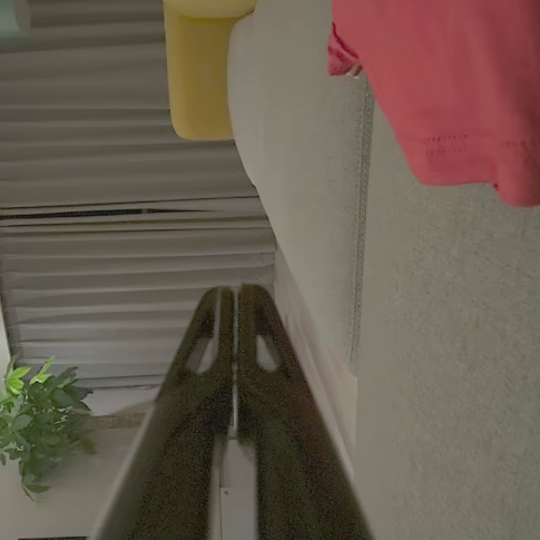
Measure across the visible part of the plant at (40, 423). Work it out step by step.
Real size ≈ 64.2 cm
Opposite edges: (4, 378), (66, 456)
Size in the image = sqrt((66 - 4)^2 + (456 - 378)^2) = 100 px
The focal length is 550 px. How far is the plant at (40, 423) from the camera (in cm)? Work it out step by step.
Distance = focal length * real size / size in the image = 550 * 64.2 / 100 = 353.1 cm
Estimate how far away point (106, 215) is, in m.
3.848
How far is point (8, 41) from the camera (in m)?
3.447
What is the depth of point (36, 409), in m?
3.399
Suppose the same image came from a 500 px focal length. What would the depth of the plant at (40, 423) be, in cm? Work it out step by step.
Distance = focal length * real size / size in the image = 500 * 64.2 / 100 = 321.0 cm
